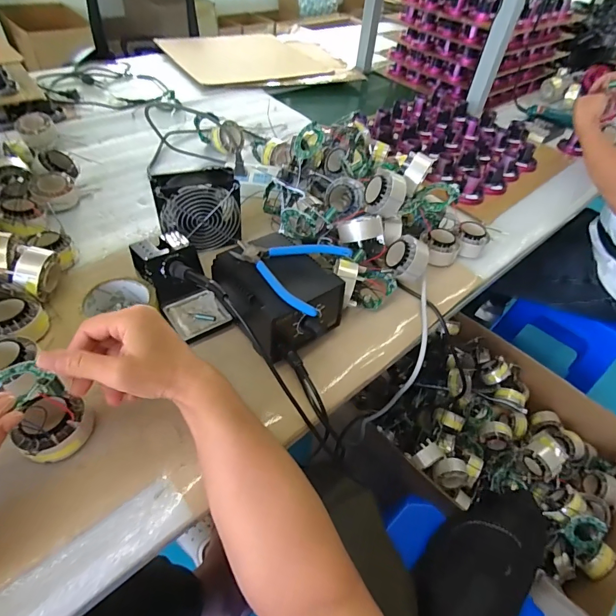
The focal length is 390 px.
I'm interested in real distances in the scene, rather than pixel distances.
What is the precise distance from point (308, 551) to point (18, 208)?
2.082ft

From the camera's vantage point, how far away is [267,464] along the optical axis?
1.164 ft

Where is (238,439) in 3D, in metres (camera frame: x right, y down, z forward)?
(-0.064, 0.121, 0.357)

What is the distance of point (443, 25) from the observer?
3.815 feet

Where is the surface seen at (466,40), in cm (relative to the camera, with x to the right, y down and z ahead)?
(47.0, -79.4, 114.1)

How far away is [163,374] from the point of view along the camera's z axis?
1.133 ft

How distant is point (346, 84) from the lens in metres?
1.31

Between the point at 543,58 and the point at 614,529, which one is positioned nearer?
the point at 614,529

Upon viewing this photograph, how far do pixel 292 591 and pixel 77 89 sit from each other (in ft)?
3.88

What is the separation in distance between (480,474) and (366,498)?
0.35 meters

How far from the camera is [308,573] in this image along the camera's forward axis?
326 millimetres

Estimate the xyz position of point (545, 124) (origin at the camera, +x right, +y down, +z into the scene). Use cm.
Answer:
(68.6, -53.0, 110.7)

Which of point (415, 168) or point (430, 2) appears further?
point (430, 2)

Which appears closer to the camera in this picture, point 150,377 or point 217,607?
point 150,377

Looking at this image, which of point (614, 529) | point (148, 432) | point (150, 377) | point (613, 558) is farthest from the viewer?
point (614, 529)

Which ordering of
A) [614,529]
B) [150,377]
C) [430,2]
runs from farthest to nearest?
[430,2] > [614,529] > [150,377]

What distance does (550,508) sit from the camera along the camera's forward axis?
74.4 cm

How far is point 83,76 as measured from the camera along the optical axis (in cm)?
106.5

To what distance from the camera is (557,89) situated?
119.9cm

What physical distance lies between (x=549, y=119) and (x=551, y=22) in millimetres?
333

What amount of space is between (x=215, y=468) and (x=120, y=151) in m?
0.75

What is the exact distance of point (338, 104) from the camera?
1308 millimetres

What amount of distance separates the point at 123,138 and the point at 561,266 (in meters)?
1.11
